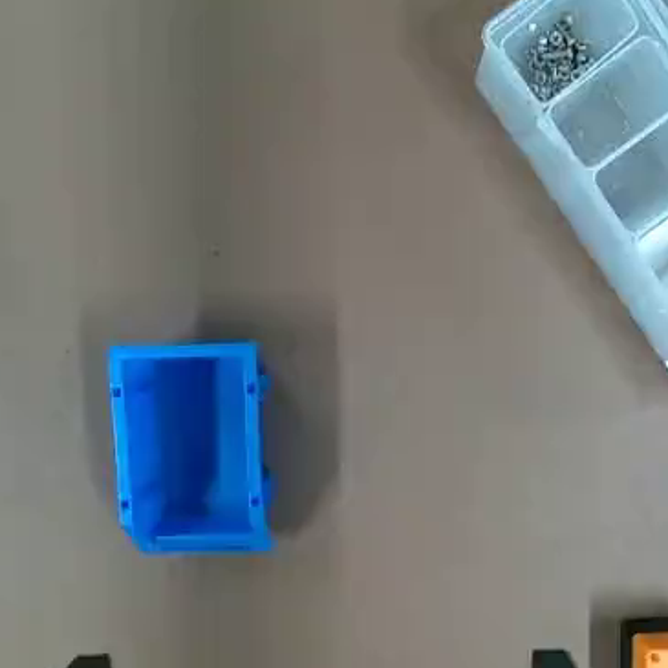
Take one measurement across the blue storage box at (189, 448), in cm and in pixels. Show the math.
Actual size ≈ 11.2 cm
Endpoints: (116, 451), (261, 446)
Size in pixels = sqrt((261 - 116)^2 + (451 - 446)^2) = 145 px
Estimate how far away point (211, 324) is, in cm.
61.1
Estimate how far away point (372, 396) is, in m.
0.62
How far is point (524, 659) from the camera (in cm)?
64.9
